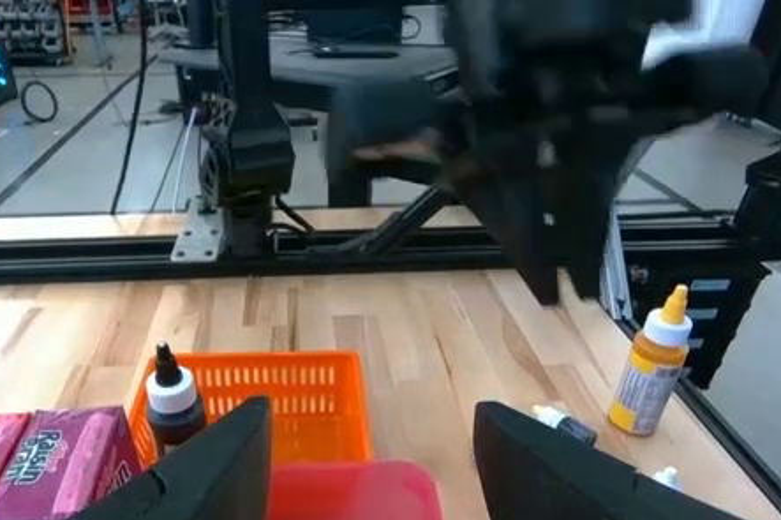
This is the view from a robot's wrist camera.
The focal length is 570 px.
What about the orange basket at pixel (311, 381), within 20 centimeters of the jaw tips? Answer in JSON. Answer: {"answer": false}
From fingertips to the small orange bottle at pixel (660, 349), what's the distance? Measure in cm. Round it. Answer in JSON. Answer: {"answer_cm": 35}
